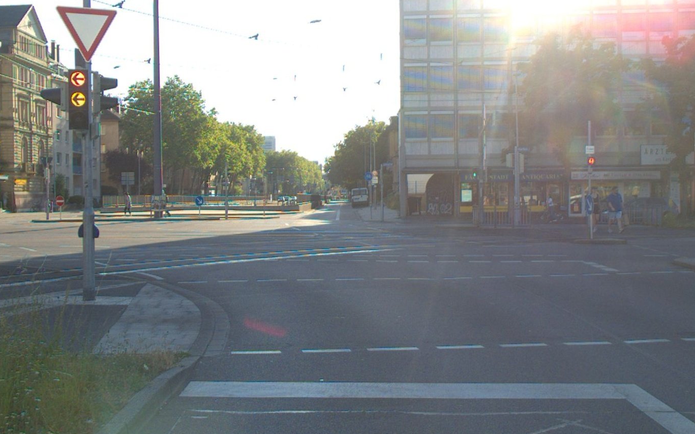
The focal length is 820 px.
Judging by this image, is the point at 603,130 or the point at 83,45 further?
the point at 603,130

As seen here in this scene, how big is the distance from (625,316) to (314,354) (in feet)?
14.9

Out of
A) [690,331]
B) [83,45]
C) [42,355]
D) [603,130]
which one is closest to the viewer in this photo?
[42,355]

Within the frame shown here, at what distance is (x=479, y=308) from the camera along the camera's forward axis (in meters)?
11.1

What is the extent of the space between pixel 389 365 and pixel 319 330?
2120mm

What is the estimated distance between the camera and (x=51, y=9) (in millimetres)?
11332

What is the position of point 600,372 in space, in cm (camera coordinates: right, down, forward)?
(222, 130, 723)

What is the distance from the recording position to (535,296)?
41.3 ft

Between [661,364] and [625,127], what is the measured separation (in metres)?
54.6

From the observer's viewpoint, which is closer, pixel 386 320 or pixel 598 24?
pixel 386 320

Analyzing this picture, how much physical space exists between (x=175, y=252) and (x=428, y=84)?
35.5 meters

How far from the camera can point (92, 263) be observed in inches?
728

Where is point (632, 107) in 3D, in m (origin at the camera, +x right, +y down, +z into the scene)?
(18.81, -6.85, 53.84)

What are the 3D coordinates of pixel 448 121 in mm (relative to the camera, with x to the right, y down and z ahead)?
(6759, -6114, 54918)

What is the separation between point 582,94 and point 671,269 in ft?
104

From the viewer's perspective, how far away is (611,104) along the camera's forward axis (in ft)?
156

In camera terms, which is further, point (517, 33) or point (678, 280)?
point (517, 33)

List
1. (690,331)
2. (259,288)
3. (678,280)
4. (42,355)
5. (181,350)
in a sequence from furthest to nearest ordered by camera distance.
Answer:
(678,280) → (259,288) → (690,331) → (181,350) → (42,355)

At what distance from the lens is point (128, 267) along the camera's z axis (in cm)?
1734

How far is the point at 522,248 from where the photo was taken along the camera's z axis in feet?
73.5

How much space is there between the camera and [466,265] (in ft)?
58.1

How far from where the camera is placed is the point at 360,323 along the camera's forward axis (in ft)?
32.0

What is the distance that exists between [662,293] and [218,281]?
7354mm
